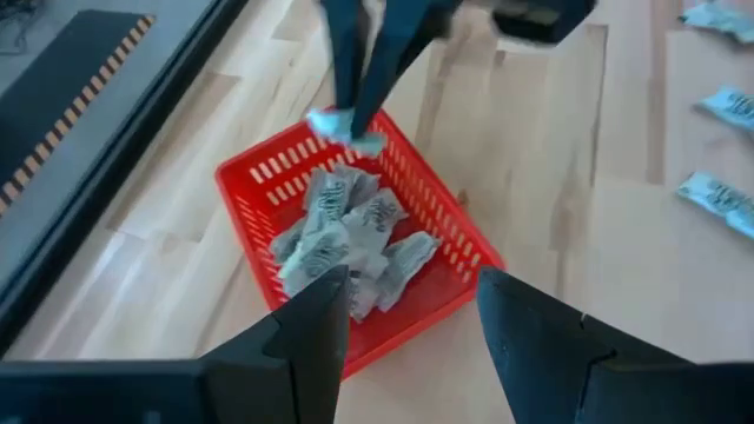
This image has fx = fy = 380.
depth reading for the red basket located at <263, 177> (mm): 257
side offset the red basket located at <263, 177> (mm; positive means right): -90
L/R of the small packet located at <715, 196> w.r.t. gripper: right
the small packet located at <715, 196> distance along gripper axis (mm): 129
